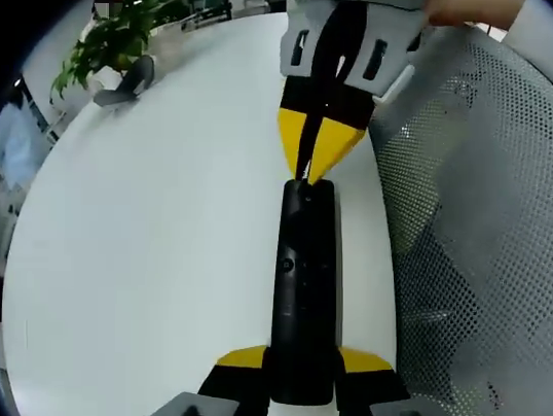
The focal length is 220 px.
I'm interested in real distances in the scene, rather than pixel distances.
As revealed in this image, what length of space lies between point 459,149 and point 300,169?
4.65 inches

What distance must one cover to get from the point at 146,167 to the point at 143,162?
0.052 ft

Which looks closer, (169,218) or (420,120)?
(420,120)

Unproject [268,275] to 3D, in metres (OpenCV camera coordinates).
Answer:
(-0.006, 0.046, 0.146)

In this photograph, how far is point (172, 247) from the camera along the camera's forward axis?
0.17m

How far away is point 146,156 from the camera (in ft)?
0.80

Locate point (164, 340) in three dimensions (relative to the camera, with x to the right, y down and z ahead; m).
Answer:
(-0.090, 0.095, 0.129)

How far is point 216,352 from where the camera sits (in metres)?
0.12

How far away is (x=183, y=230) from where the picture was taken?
175 mm

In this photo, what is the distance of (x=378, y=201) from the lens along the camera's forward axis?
0.540 ft

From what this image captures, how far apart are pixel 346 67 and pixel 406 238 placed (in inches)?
5.14

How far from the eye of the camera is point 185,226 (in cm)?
17.7

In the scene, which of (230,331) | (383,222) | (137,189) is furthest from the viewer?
(137,189)

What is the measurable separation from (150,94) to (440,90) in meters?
0.51

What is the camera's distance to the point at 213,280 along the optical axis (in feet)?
0.49

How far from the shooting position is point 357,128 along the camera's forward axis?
0.11m

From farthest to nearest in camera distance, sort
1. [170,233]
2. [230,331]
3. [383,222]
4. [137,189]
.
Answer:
[137,189] → [170,233] → [383,222] → [230,331]

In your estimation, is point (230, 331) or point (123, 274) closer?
point (230, 331)

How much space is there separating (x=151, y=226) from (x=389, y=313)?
213mm

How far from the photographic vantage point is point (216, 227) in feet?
0.56

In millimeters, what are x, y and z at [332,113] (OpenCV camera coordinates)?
(30, -55, 114)

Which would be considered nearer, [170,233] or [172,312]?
[172,312]

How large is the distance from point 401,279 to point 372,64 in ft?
0.49
